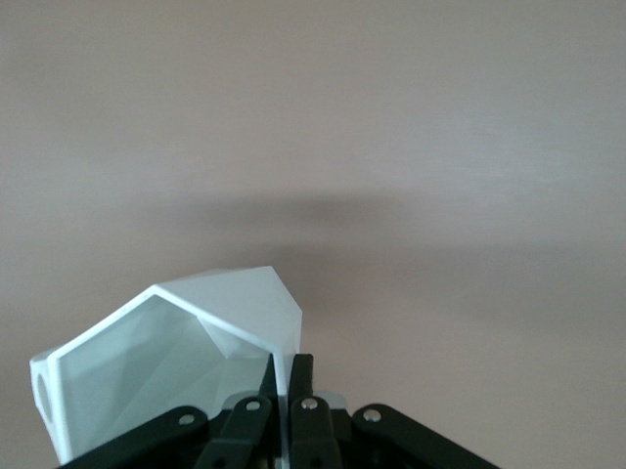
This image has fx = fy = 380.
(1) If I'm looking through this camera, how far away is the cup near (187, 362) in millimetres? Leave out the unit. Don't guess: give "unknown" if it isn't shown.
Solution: 197
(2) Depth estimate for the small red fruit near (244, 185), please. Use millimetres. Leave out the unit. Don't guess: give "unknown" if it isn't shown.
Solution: unknown
